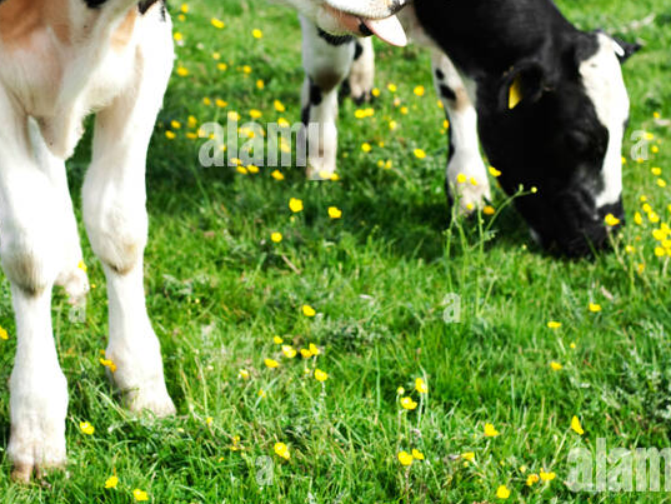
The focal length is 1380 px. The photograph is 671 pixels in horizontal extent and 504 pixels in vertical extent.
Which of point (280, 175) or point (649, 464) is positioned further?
point (280, 175)

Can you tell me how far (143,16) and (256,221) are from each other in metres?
1.94

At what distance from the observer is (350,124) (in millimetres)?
7869

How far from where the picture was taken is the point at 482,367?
209 inches

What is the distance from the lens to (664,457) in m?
4.82

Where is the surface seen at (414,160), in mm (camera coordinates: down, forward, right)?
(-470, 7107, 403)

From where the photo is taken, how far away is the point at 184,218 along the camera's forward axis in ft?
21.4

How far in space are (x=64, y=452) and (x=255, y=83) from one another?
399 centimetres

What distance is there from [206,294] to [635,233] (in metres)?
1.98

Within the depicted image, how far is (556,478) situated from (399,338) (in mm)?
1043

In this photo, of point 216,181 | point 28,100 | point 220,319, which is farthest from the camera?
point 216,181

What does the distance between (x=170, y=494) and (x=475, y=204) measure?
8.51 ft

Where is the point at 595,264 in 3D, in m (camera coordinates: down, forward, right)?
(0.05, 6.13, 1.14)

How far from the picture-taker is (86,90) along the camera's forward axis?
4.62 metres

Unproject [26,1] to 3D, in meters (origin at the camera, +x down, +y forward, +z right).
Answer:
(-0.83, 4.49, -1.02)

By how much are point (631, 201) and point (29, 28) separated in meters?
3.35

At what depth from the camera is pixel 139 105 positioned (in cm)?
480

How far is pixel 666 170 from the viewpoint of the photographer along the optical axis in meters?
7.23

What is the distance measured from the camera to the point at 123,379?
5.03 m

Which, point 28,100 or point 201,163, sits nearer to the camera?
point 28,100

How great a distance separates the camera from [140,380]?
5.00m

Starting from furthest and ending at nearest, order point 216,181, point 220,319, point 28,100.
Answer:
point 216,181
point 220,319
point 28,100

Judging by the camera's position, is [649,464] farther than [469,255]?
No
